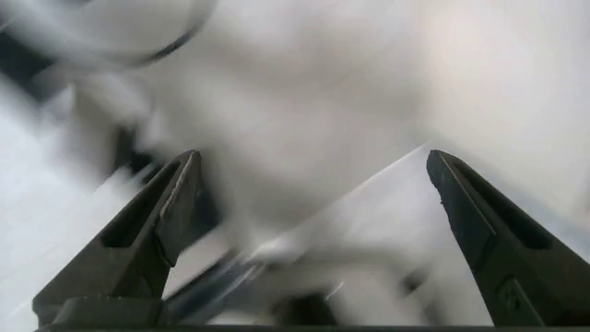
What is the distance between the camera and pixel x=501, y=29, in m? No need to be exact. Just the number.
0.42
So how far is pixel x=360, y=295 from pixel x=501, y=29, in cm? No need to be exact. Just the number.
47
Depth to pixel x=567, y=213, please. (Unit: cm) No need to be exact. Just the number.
51
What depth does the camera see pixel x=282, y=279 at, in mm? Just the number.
589
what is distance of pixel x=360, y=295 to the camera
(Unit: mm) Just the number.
530
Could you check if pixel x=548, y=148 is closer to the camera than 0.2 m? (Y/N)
N
